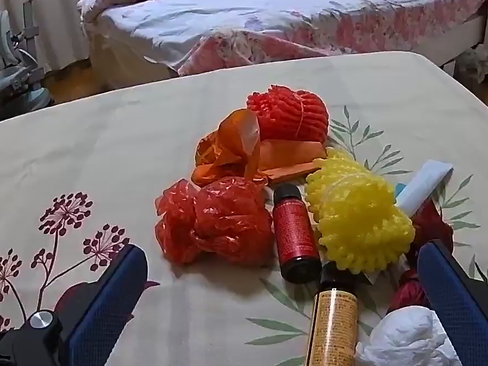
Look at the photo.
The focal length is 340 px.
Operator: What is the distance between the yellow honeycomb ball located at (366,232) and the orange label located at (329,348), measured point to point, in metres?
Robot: 0.062 m
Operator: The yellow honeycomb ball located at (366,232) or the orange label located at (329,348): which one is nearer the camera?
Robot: the orange label
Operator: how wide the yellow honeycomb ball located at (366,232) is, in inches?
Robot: 1.8 in
